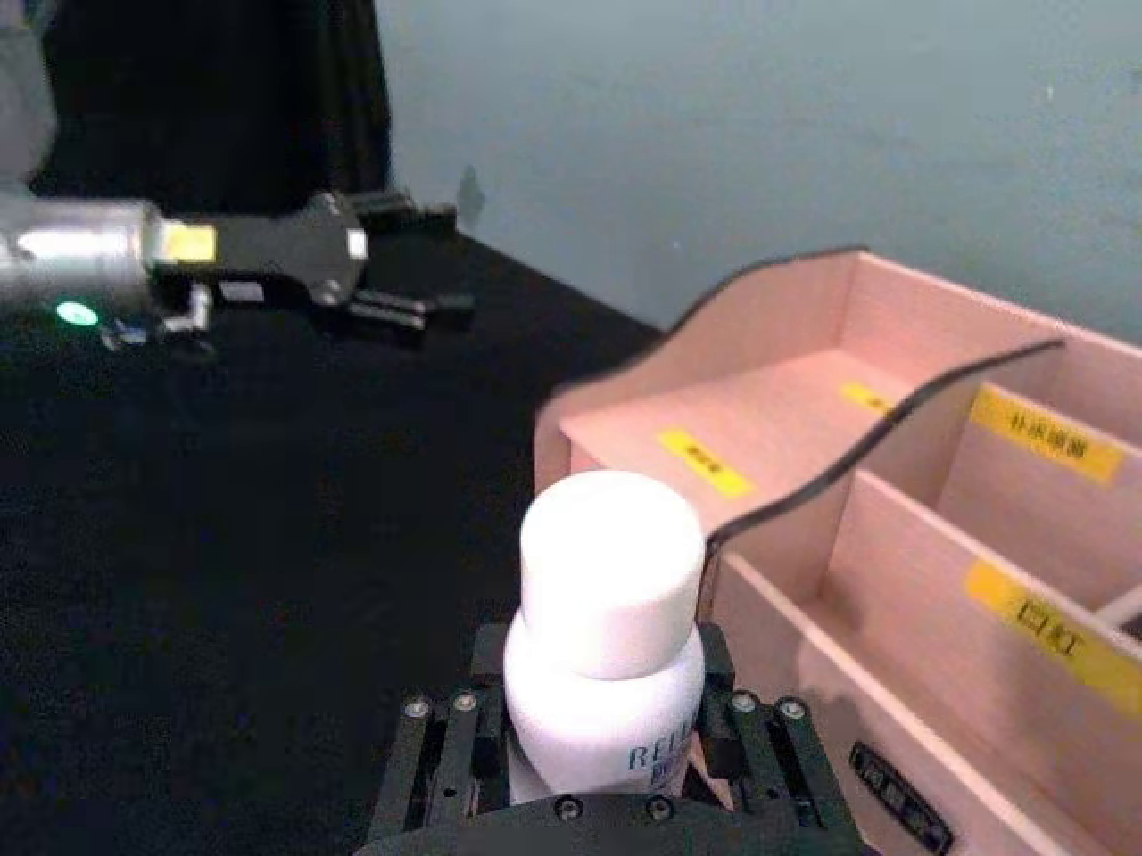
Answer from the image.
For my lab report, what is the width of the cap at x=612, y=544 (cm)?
Maybe 3.2 cm.
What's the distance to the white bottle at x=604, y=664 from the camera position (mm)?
123 mm, roughly.
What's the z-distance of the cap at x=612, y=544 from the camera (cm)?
It's about 12.3 cm away.
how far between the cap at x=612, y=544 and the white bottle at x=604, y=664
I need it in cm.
About 2.1 cm.
